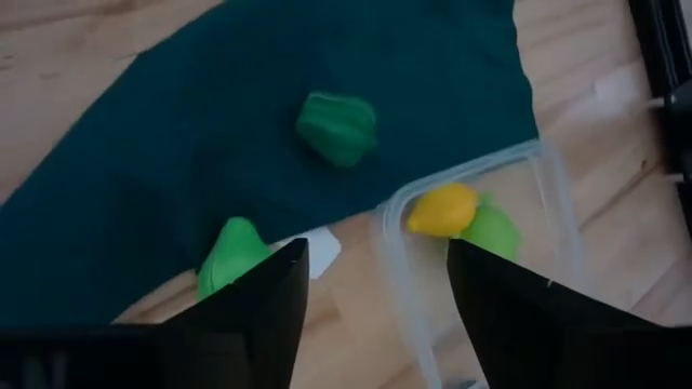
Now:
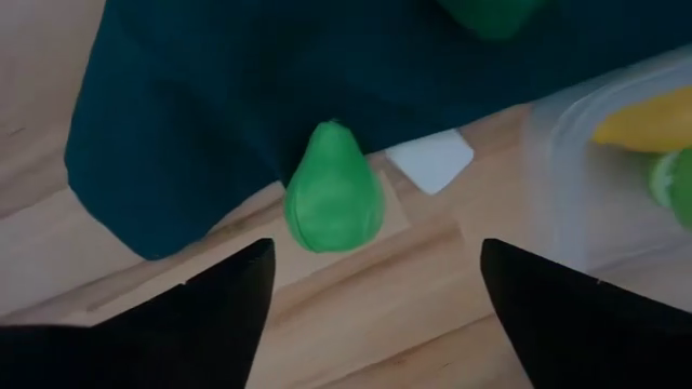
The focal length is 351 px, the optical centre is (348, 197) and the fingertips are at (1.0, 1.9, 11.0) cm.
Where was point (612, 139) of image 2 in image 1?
[420, 227]
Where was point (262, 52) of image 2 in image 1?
[197, 163]
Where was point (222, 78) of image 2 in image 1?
[166, 177]
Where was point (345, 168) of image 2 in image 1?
[252, 248]
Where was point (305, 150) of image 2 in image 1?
[216, 240]
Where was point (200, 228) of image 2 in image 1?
[111, 312]
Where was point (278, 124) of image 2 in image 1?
[200, 217]
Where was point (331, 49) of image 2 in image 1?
[243, 167]
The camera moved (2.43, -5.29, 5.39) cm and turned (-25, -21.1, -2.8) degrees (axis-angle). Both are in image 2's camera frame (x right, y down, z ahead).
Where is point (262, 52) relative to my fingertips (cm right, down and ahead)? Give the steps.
Same point in image 1: (197, 163)
Lens distortion: small
With the camera's turn undone = (197, 163) rotated by (25, 21.1, 2.8) degrees = (331, -5)
Shift in x = 331 - 262 = 69 px
Pixels from centre = 331 - 348 = -17 px
Depth = (focal length * move right - pixels from centre * move ahead) / shift = (351 * 2.43 - (-17) * 5.39) / 69 = (852.93 - (-91.63)) / 69 = 944.56 / 69 = 13.7 cm
Right of the camera = (x - centre x) * depth / focal length = (262 - 348) * 13.7 / 351 = -3.4 cm
Down from the camera = (y - centre y) * depth / focal length = (52 - 197) * 13.7 / 351 = -5.7 cm
Offset = (right, down, depth) - fingertips = (-3.4, -5.7, 13.7) - (1.0, 1.9, 11.0) = (-4.4, -7.6, 2.7) cm
Would the fingertips close on that exact spot? no
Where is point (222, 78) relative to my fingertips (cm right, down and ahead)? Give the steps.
Same point in image 1: (166, 177)
Lens distortion: small
With the camera's turn undone = (166, 177) rotated by (25, 21.1, 2.8) degrees = (303, 13)
Shift in x = 303 - 222 = 81 px
Pixels from centre = 303 - 348 = -45 px
Depth = (focal length * move right - pixels from centre * move ahead) / shift = (351 * 2.43 - (-45) * 5.39) / 81 = (852.93 - (-242.55)) / 81 = 1095.48 / 81 = 13.5 cm
Right of the camera = (x - centre x) * depth / focal length = (222 - 348) * 13.5 / 351 = -4.8 cm
Down from the camera = (y - centre y) * depth / focal length = (78 - 197) * 13.5 / 351 = -4.6 cm
Offset = (right, down, depth) - fingertips = (-4.8, -4.6, 13.5) - (1.0, 1.9, 11.0) = (-5.8, -6.5, 2.5) cm
Would the fingertips close on that exact spot? no
